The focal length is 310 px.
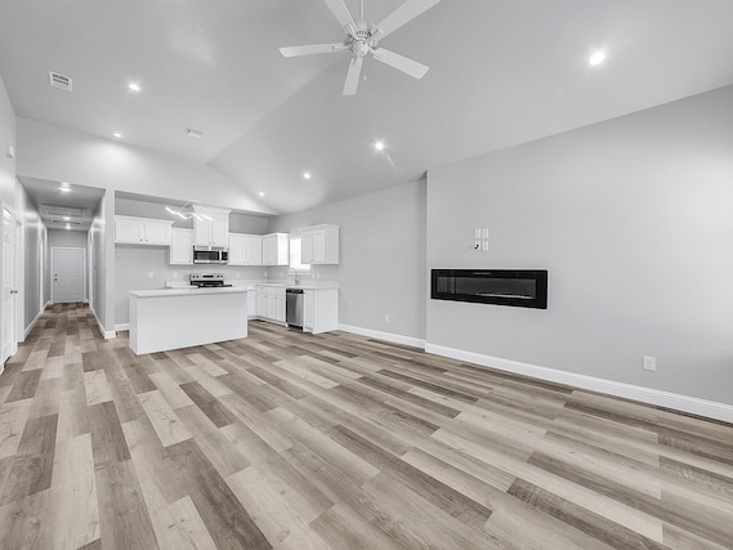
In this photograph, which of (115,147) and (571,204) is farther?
(115,147)

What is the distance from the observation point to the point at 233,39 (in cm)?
323

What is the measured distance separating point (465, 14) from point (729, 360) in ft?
12.2

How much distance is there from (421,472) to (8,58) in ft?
19.4

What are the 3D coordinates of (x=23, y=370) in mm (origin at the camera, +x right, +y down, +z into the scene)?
(-4208, 1167, 3598)

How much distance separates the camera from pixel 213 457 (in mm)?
2021

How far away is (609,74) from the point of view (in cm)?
285

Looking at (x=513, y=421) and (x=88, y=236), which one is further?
(x=88, y=236)

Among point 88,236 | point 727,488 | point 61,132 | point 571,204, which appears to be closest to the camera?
point 727,488

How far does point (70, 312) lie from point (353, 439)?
34.3 ft

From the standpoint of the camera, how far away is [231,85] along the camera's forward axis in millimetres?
3979

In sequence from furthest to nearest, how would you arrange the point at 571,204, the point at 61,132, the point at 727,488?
the point at 61,132, the point at 571,204, the point at 727,488

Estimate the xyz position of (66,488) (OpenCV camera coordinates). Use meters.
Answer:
(-1.71, 1.22, 1.68)

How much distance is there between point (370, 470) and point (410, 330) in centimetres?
334

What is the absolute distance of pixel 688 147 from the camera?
114 inches

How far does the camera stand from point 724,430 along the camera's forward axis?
2590mm

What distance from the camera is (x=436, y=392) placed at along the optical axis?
3.24m

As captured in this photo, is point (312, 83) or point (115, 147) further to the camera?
point (115, 147)

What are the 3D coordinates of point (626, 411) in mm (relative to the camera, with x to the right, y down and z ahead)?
(2351, 1241, 2886)

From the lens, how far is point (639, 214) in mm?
3106

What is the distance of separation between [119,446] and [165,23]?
3.85 meters

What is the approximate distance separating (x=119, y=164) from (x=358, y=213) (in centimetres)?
446

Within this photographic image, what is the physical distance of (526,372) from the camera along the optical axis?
3.77 meters
